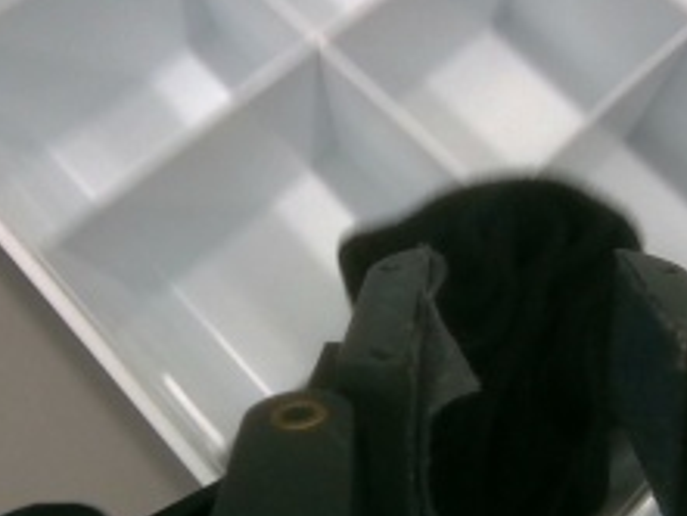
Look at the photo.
**Quick one: depth of the point at (7, 216) (inches)?**
Approx. 8.7 in

**Measure the straight-line distance from the point at (178, 125) to the point at (436, 160). (in inches)**
Approx. 4.0 in

**Can you estimate how far the point at (489, 82) is from the point at (396, 377) (inches)?**
Approx. 6.8 in

**I want to know how far the point at (436, 160) is from the camera. (in inches)**
Approx. 6.2 in

**Measure the straight-line distance from the point at (511, 48) to the point at (237, 73). (in inches)**
Approx. 3.6 in

**Check whether the point at (396, 377) lies at a greater depth than the point at (237, 73). Return a boolean.**
False

**How far away from the viewer does the point at (511, 48) sit (inches)?**
Approx. 8.9 in

